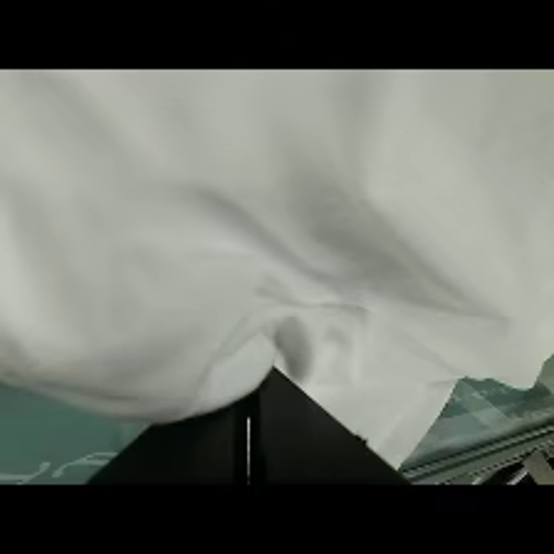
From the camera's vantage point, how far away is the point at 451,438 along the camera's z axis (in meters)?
0.363

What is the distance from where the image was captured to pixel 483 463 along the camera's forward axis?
0.449 meters

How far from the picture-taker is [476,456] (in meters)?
0.426
